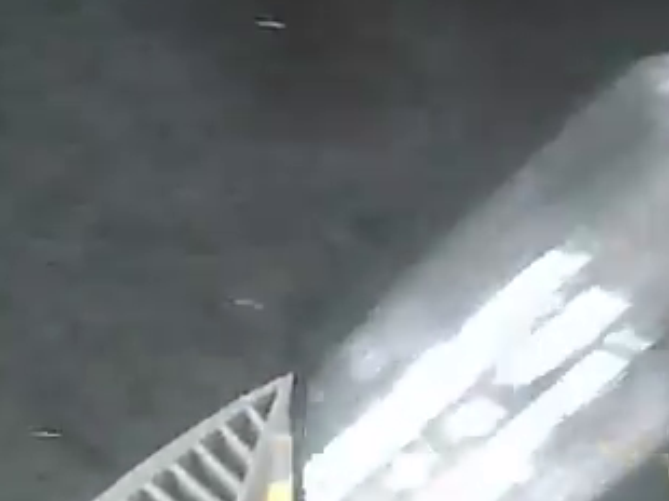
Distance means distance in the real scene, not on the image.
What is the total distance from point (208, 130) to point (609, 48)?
2.56 inches

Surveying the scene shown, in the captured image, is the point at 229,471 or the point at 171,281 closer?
the point at 229,471

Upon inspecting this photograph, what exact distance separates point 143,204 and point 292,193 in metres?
0.025

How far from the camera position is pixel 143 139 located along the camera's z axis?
0.162 meters

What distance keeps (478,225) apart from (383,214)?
0.64 inches

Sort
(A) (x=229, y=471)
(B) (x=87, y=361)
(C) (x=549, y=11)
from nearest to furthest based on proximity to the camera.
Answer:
(A) (x=229, y=471) < (C) (x=549, y=11) < (B) (x=87, y=361)

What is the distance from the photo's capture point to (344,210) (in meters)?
0.165

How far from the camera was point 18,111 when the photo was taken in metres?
0.161

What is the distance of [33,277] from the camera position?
0.568 ft

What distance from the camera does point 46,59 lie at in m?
0.157

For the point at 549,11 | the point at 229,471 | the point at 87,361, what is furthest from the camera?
the point at 87,361

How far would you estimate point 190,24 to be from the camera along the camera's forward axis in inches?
6.05

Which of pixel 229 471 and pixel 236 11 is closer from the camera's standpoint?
pixel 229 471

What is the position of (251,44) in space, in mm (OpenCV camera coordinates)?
(-13, -32, 154)

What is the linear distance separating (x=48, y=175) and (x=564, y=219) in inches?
3.37

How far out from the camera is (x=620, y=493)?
0.607 ft

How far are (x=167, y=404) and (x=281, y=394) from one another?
0.062m

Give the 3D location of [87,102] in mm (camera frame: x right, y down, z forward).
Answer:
(-39, -23, 160)

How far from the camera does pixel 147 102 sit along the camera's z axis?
0.522ft

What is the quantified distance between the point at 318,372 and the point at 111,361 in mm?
37

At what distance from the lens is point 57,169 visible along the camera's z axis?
16.5 centimetres

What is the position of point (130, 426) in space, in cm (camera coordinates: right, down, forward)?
(-3.8, 3.3, 18.5)
